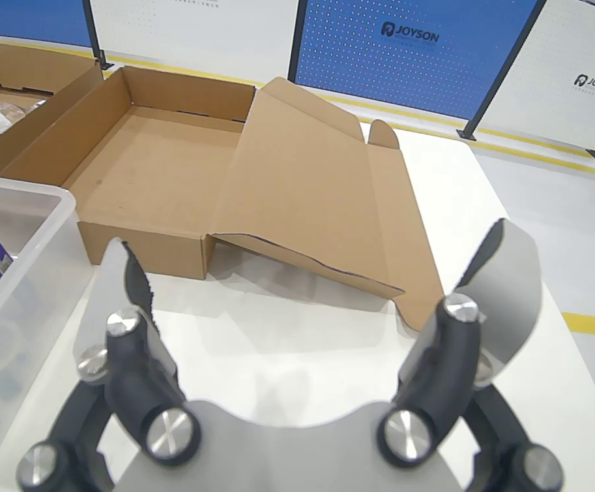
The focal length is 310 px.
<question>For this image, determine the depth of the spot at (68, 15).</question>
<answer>2051 mm</answer>
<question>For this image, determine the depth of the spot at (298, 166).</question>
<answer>393 mm</answer>
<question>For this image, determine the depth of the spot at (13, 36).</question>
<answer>2183 mm</answer>
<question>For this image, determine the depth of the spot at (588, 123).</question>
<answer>2321 mm</answer>
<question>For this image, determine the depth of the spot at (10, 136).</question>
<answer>330 mm</answer>
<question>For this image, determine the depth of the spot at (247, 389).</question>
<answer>266 mm</answer>
